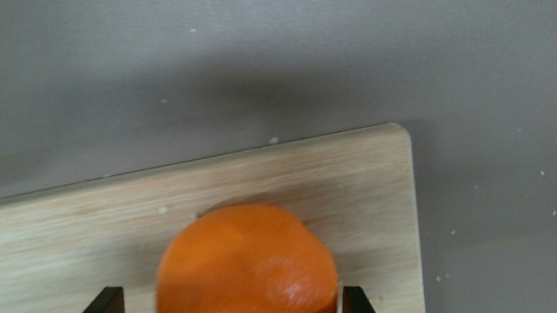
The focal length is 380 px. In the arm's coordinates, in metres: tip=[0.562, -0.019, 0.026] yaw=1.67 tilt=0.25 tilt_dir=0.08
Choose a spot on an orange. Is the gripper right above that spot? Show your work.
Orange: at (247, 295)
Where the gripper would land: (234, 295)
Offset right in the image ~ 0.008 m
Offset up in the image ~ 0.026 m
Image right, in the arm's axes = (cos(yaw), sin(yaw)) = (cos(1.67), sin(1.67)) = (-0.099, 0.995)
Image up, in the arm's axes = (-sin(yaw), cos(yaw)) = (-0.995, -0.099)
Move = offset right * image right + offset up * image up = 0.008 * (-0.099, 0.995) + 0.026 * (-0.995, -0.099) = (-0.027, 0.005) m
Goal = tip + move = (0.562, -0.019) + (-0.027, 0.005) = (0.535, -0.014) m
Length of the move = sqrt((-0.027)**2 + 0.005**2) = 0.027 m
Lined up (within 0.02 m)? 0.027 >= 0.02, so no
